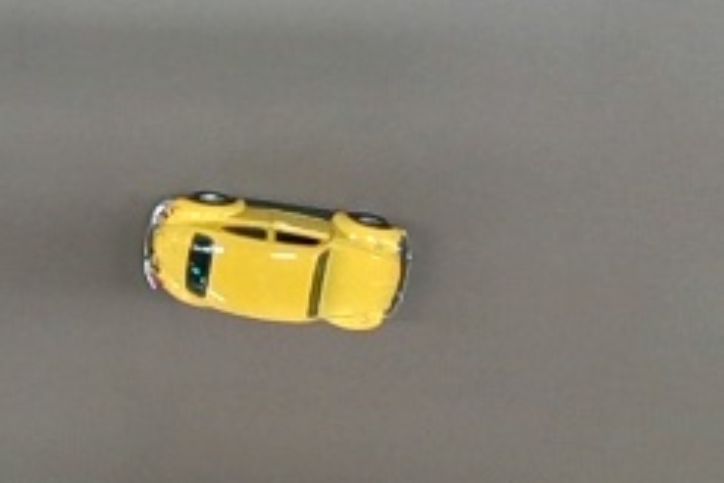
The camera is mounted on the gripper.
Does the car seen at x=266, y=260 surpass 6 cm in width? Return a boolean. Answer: False
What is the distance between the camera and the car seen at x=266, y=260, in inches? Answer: 18.2 in
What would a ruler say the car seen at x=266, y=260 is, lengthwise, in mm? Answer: 110 mm
